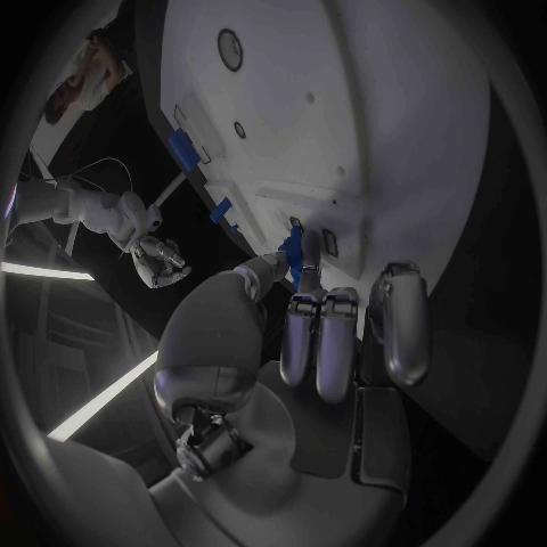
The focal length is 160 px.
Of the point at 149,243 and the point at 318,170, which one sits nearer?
the point at 318,170

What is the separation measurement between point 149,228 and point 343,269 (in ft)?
1.444

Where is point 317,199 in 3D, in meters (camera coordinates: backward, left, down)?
(-0.106, -0.031, -0.044)

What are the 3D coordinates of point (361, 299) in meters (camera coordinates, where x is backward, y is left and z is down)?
(-0.149, -0.092, 0.021)

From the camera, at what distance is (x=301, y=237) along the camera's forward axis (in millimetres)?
128

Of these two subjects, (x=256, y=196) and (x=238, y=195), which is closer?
(x=256, y=196)

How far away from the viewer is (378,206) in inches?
2.76

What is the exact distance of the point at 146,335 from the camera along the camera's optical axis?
209.2cm

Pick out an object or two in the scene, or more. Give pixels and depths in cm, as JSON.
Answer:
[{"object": "board", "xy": [342, 114], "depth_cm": 4.5}]

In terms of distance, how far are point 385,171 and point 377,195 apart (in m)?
0.013

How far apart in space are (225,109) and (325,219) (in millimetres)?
105

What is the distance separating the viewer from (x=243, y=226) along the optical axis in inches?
10.88

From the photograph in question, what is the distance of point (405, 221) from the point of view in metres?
0.061

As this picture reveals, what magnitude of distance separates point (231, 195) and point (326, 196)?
15.8 centimetres

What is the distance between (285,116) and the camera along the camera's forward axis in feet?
0.212

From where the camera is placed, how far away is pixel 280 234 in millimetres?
185

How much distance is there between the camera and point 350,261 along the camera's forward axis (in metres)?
0.110

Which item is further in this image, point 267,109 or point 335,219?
point 335,219
